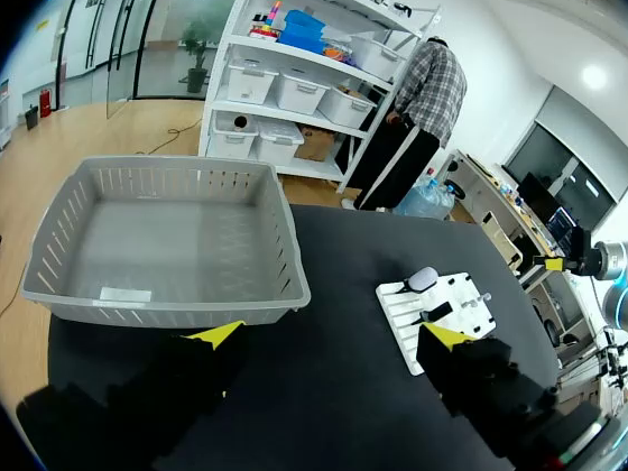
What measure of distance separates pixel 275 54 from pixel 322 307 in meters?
1.867

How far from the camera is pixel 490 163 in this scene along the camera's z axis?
2.477 m

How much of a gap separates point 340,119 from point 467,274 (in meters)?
1.335

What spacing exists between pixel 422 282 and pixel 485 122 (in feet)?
9.822

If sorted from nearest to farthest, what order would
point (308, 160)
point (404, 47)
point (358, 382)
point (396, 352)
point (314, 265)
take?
point (358, 382), point (396, 352), point (314, 265), point (404, 47), point (308, 160)

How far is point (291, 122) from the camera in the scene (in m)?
1.693

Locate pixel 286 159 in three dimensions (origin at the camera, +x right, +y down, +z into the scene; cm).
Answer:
(-20.2, -54.3, 163.5)

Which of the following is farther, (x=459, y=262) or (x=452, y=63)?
(x=452, y=63)

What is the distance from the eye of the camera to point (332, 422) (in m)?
0.201

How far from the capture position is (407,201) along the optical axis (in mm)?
1903

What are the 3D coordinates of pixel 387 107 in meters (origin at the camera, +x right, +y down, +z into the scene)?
(0.500, -0.907, 1.427)

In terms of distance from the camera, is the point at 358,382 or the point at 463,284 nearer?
the point at 358,382

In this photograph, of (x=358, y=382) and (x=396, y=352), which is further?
(x=396, y=352)

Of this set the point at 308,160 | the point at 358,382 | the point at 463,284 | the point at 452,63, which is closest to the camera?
the point at 358,382

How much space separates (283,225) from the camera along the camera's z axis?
28.8 cm

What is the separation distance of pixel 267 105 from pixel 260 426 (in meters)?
1.532

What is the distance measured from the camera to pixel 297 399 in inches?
8.32

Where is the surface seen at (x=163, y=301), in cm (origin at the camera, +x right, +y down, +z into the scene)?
(-18.4, 7.8, 23.6)

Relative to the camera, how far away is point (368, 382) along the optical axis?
24.8 centimetres

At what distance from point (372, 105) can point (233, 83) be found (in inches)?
35.83

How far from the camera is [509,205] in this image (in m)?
1.730

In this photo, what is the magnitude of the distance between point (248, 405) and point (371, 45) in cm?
167.4

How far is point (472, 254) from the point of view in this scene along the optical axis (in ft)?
1.898
